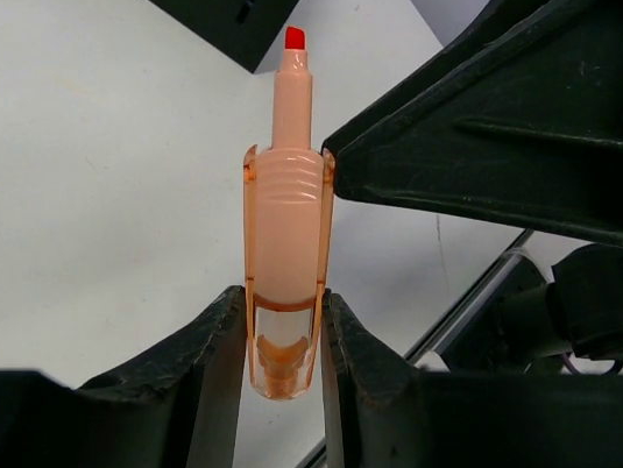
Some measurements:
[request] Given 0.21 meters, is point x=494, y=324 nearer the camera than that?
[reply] no
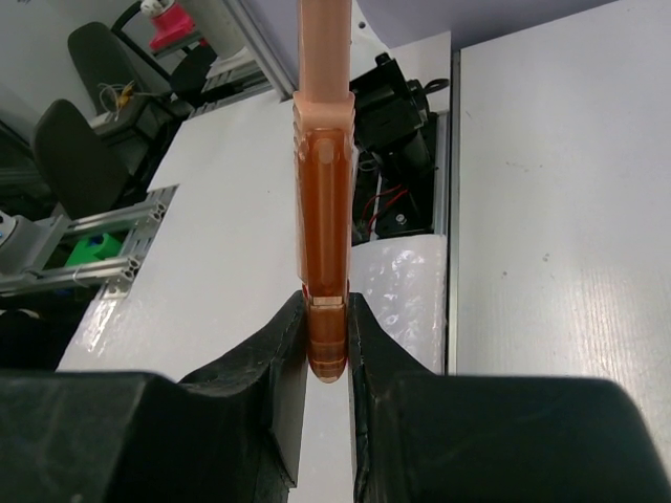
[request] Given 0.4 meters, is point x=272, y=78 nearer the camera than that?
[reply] no
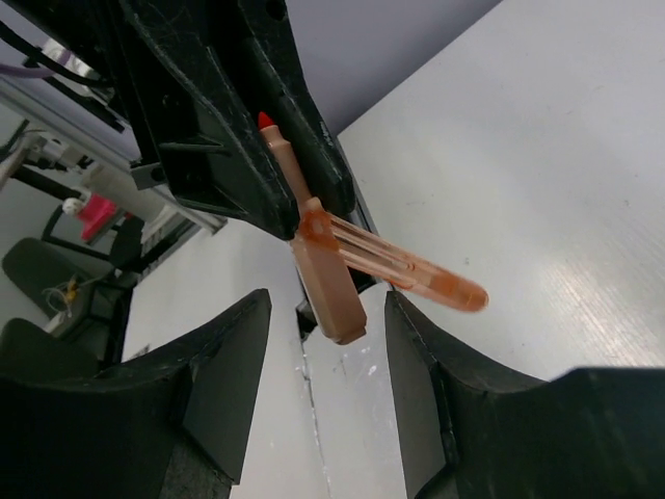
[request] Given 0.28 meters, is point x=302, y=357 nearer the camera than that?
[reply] no
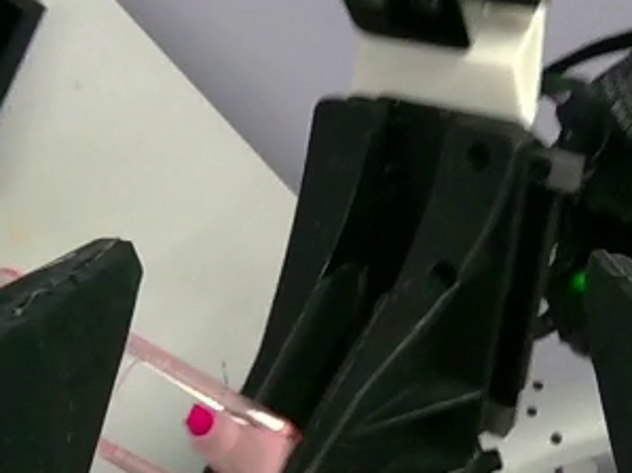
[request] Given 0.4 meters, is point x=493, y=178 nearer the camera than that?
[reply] yes
